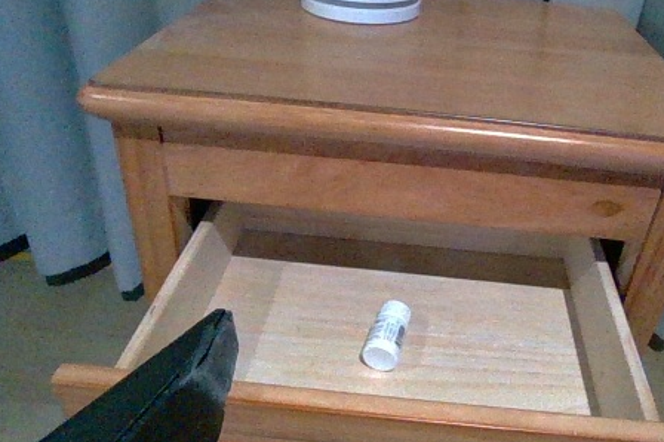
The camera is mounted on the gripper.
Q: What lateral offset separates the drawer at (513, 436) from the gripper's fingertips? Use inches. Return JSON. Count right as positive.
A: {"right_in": 1.8}
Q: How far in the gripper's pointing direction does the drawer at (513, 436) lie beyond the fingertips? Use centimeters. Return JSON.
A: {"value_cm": 14.2}
